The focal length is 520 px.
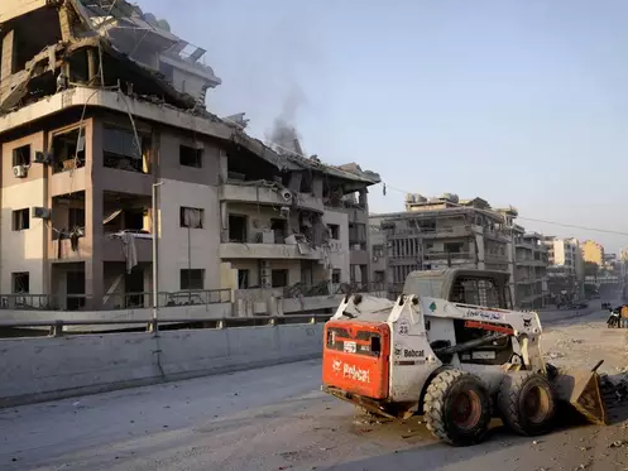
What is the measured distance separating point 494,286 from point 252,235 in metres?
24.0

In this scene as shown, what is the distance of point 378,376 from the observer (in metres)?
7.05

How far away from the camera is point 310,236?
122 feet

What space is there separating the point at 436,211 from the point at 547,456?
195 ft

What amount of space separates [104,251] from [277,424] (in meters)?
19.0

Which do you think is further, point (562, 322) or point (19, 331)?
point (562, 322)

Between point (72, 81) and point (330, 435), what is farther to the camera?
point (72, 81)

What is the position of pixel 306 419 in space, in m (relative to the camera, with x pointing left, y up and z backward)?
(0.13, -3.03, -8.51)

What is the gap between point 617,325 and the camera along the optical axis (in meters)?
35.7

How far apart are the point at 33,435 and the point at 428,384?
224 inches

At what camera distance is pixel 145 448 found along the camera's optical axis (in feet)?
22.1

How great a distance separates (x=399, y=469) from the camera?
6.16m

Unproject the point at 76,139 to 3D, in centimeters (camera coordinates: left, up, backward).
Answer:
(1267, 512, -2718)

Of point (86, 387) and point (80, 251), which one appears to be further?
point (80, 251)

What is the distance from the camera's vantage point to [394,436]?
7.49m

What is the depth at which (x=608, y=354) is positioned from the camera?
18.5 m

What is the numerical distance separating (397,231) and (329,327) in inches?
2261

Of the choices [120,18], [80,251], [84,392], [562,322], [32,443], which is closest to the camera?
[32,443]

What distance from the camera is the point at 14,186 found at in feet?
94.4

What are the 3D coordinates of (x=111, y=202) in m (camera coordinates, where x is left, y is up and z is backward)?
(11.04, 1.79, -27.91)

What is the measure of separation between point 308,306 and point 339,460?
26.2 meters

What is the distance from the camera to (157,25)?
127ft

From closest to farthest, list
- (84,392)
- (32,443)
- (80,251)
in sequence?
(32,443), (84,392), (80,251)
